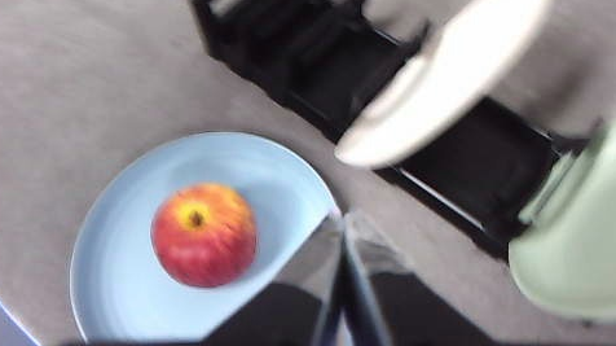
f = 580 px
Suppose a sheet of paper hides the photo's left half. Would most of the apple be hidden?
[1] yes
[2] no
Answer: 1
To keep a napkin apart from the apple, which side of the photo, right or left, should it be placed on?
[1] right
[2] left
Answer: 1
